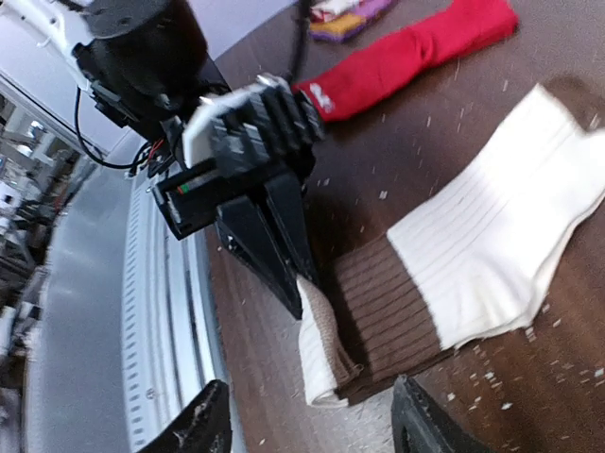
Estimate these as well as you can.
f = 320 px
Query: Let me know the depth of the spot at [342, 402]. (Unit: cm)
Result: 15.6 cm
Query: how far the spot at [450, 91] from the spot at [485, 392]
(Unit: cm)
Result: 21.3 cm
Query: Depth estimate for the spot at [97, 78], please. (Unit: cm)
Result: 19.2 cm
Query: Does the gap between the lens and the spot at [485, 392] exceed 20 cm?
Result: No
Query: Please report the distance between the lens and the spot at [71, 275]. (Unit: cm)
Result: 47.2 cm
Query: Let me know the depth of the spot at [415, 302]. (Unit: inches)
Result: 6.3 in
